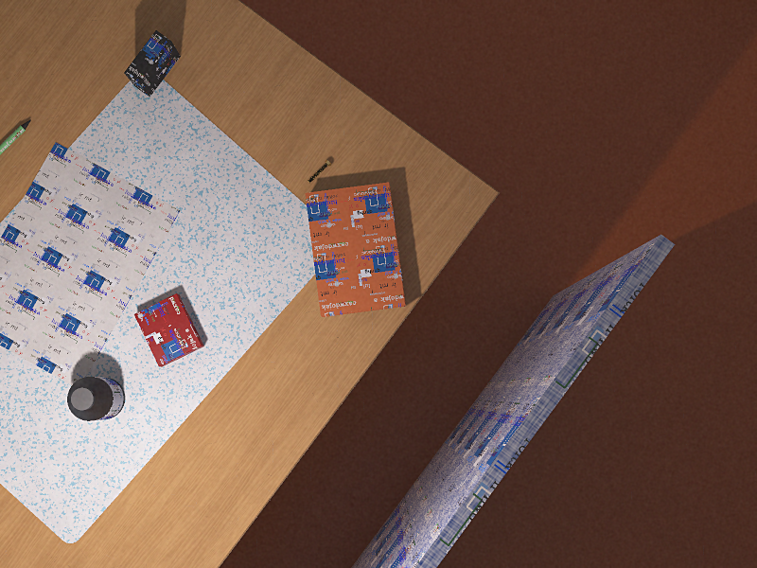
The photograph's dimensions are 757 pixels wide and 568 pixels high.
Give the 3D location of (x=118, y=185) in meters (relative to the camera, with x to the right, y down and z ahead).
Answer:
(-0.380, -0.145, 2.011)

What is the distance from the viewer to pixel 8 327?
2.00 metres

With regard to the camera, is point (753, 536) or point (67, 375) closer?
point (67, 375)

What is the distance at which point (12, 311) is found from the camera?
1997mm

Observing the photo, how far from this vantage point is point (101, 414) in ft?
6.16

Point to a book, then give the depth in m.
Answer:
(355, 249), 1.971 m

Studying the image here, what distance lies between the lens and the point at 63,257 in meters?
2.00

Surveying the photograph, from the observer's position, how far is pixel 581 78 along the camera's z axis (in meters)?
2.68

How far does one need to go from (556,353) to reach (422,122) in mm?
983

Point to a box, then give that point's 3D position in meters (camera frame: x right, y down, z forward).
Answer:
(152,63), at (-0.317, -0.309, 1.934)

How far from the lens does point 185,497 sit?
197.6 cm

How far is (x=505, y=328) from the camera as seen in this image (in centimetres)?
264.5

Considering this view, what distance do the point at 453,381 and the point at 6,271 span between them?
0.96 m

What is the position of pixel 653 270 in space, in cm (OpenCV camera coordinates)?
(32.4, -1.6, 162.0)

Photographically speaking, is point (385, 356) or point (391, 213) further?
point (385, 356)

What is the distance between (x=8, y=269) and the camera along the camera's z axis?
2002 millimetres

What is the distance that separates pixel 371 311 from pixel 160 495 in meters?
0.40

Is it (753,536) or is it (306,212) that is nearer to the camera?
(306,212)

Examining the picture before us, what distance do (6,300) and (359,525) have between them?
2.980 feet
